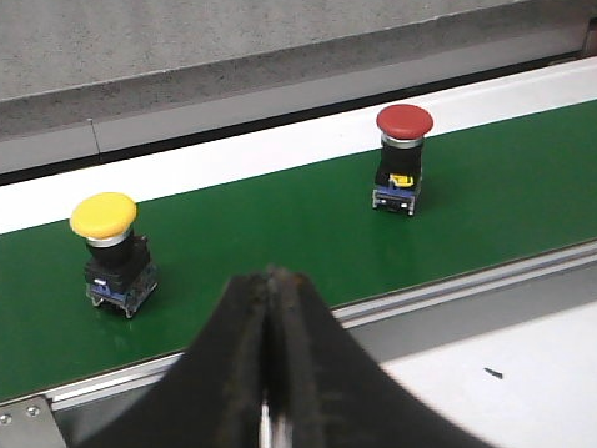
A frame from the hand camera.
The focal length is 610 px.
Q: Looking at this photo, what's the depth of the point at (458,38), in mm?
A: 677 mm or so.
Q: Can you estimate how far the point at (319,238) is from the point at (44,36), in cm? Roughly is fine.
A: Roughly 42 cm.
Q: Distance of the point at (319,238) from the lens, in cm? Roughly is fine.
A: About 44 cm.
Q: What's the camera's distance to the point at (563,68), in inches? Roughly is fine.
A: Looks like 29 in.
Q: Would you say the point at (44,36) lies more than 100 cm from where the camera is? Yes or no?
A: no
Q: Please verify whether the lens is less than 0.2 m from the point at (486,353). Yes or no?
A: no
